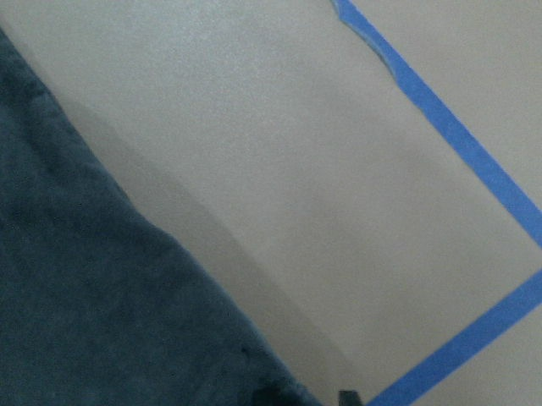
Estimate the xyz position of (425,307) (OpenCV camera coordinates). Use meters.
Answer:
(0.063, 0.043, 0.161)

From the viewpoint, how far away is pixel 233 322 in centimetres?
16.0

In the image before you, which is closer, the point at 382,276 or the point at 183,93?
the point at 382,276

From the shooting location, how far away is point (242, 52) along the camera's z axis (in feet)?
0.607

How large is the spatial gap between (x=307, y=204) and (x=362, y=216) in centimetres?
2.4

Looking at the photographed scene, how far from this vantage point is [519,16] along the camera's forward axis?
175 millimetres

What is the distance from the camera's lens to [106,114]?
0.187m

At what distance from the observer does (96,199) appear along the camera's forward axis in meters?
0.172

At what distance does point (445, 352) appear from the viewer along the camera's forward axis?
157 millimetres

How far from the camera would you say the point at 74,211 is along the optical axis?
172 millimetres

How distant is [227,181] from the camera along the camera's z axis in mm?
177

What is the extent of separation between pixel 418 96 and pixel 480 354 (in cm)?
11.1

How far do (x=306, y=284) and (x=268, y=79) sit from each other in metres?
0.095

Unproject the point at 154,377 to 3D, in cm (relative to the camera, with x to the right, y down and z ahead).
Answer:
(-4.9, 7.3, 16.2)

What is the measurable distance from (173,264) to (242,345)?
4.4 centimetres

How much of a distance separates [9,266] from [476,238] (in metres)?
0.203

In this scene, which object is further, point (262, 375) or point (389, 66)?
point (389, 66)

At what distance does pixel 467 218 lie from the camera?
0.164 m

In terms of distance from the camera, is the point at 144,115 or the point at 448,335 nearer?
the point at 448,335

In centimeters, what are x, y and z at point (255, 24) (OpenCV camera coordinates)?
(-0.8, -8.4, 18.7)
